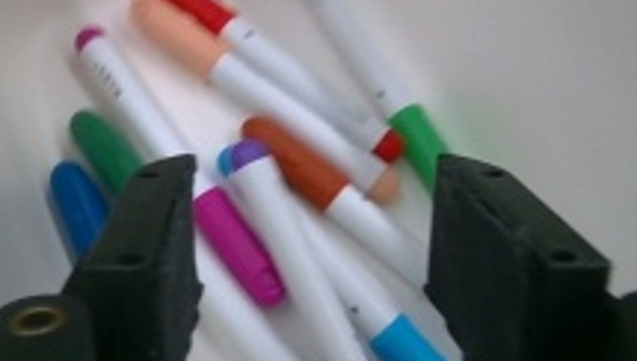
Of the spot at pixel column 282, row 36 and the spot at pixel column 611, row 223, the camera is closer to the spot at pixel column 611, row 223.
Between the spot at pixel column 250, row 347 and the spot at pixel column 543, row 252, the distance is 165 millimeters.
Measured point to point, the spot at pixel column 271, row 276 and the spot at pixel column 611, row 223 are 117 millimeters apart.
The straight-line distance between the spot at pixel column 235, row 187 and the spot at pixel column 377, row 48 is 92 millimeters.
